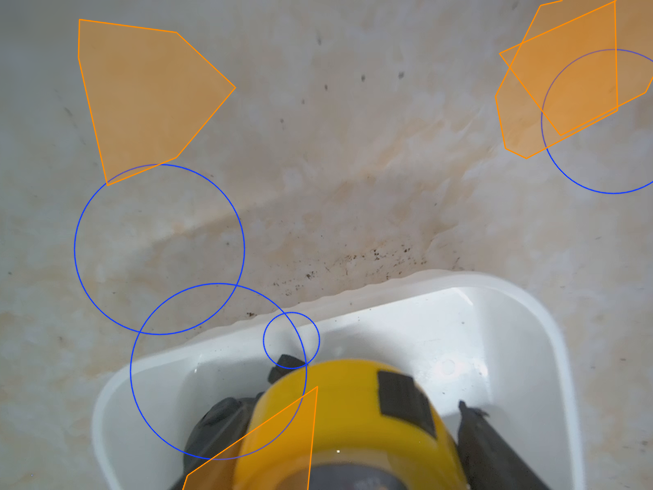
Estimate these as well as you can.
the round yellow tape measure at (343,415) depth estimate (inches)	2.4
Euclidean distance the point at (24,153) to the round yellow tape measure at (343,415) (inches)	10.2
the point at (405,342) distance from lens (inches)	7.2
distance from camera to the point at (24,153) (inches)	7.9
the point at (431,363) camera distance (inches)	7.2
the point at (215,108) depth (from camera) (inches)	7.1
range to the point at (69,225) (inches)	8.0
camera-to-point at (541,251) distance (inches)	6.5
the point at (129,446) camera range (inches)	6.4
